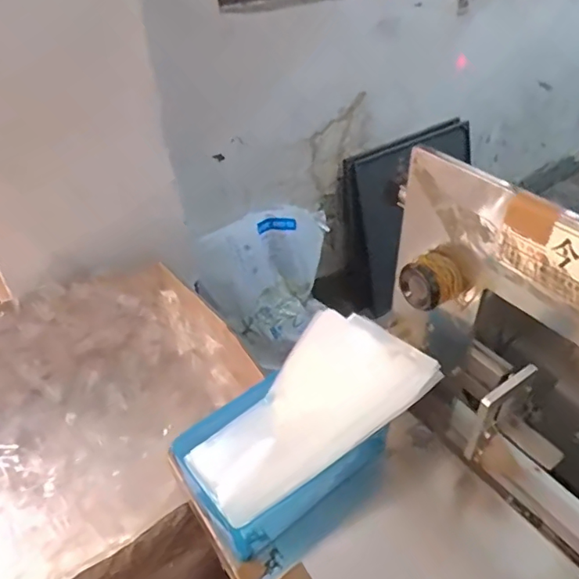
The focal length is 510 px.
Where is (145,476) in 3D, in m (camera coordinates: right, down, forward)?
(-0.216, 0.282, 0.773)

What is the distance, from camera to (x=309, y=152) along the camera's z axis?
145.0 centimetres

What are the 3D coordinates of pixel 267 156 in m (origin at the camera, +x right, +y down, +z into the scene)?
(-0.061, -0.364, 1.409)

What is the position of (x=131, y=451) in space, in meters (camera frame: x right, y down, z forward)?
(-0.253, 0.258, 0.819)

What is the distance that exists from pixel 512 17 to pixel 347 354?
5.053 ft

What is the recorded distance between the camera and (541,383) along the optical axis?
2.039 ft

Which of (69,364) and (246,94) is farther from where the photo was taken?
(246,94)

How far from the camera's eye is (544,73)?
6.124 feet

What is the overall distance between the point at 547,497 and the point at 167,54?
3.251 feet

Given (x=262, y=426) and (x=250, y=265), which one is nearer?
(x=262, y=426)

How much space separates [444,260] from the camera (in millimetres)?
490

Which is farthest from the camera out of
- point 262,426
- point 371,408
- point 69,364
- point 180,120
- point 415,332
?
point 180,120

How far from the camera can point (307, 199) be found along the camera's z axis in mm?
1494

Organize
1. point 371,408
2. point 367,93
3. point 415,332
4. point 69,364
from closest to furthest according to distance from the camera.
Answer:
point 371,408 < point 415,332 < point 69,364 < point 367,93

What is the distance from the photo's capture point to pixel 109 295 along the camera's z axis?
34.77 inches

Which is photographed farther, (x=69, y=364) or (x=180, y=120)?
(x=180, y=120)

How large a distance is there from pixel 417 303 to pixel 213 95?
895mm

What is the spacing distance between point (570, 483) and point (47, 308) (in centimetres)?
78.5

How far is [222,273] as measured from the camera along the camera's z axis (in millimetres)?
1297

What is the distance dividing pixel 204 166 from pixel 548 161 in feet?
5.463

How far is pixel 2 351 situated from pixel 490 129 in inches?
66.73

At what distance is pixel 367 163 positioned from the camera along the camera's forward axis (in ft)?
5.075

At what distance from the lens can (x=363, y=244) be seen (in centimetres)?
173.1
